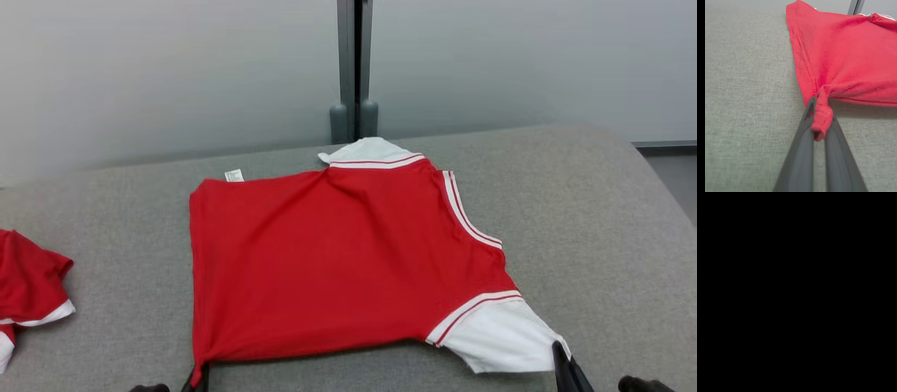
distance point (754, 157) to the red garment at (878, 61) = 0.191 m
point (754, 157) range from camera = 0.109 m
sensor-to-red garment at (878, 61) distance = 0.176 m
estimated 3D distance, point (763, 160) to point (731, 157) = 0.024 m
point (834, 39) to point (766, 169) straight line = 0.196 m
